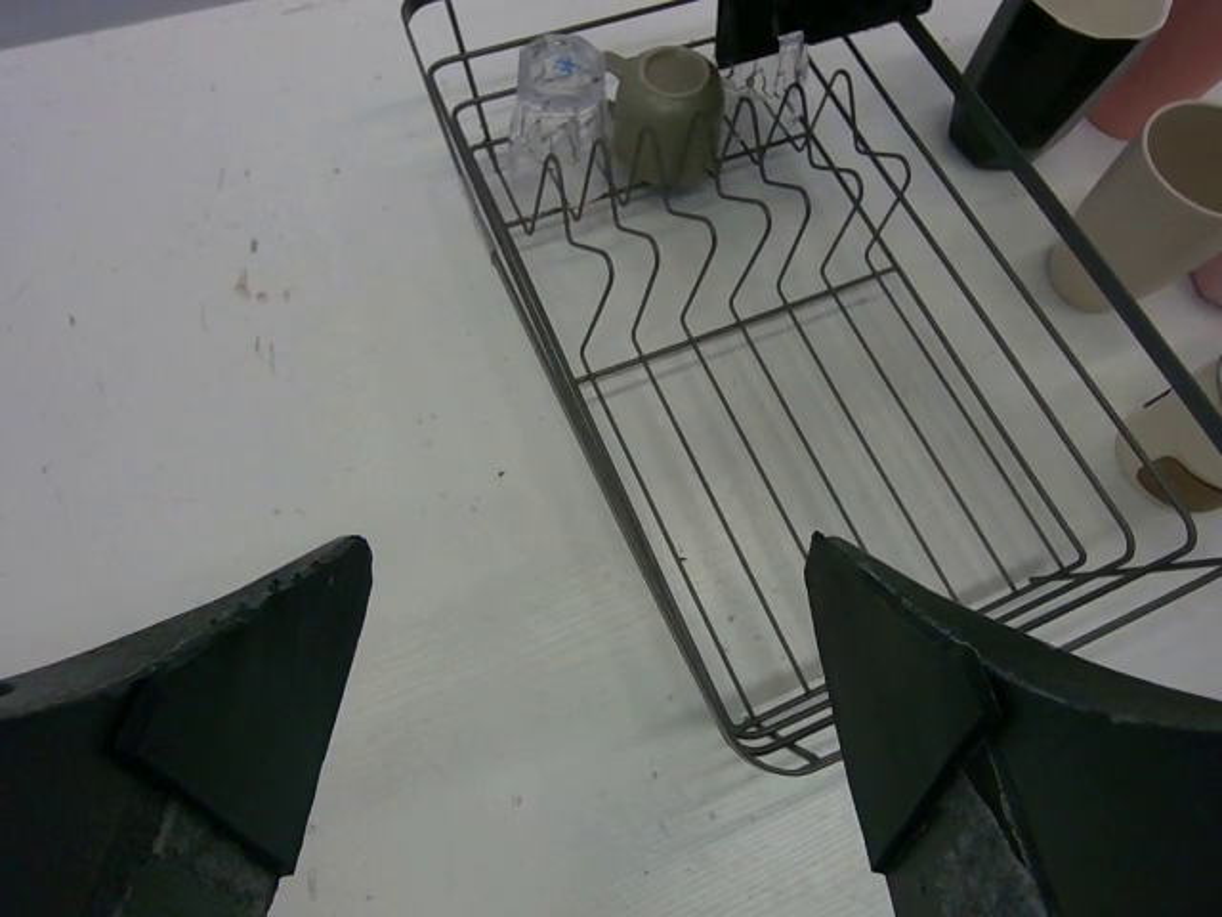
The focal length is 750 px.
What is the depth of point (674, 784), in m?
0.350
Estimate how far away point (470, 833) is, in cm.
33.7
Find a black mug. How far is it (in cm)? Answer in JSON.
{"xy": [1045, 56], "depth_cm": 41.2}
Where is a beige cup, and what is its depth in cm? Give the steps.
Pixel: (669, 106)
Edge pixels: (613, 120), (722, 113)
Size in pixels = sqrt((722 - 613)^2 + (120 - 113)^2) = 109 px
Real size ≈ 6.2 cm
Distance from the camera = focal length * real size / size in pixels = 750 * 6.2 / 109 = 42.7 cm
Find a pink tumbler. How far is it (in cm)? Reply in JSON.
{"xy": [1177, 67], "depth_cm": 46.1}
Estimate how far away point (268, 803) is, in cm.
10.7
